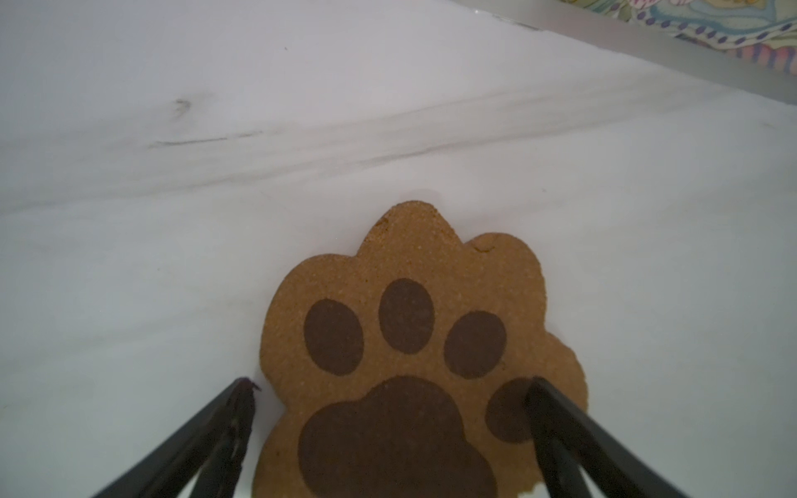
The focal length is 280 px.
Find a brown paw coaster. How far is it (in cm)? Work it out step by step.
Location: (408, 343)
Opposite edges: (260, 349), (569, 349)
Span in pixels = 569 - 260 = 309 px
Real span ≈ 11.2 cm
Distance from the camera = focal length · real span / span in pixels = 280 · 11.2 / 309 = 10.1 cm
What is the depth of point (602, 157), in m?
0.121
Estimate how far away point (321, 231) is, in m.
0.109
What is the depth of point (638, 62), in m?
0.130
